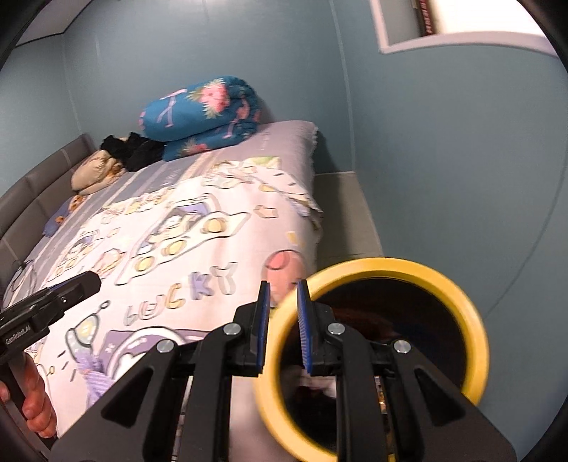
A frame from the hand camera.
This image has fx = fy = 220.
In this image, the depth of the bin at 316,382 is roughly 28.9cm.
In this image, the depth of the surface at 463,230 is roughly 31.1cm.
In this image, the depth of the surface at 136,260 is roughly 43.2cm.
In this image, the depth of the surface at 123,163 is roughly 147.9cm.
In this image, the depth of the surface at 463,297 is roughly 19.5cm.
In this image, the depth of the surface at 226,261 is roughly 40.5cm.
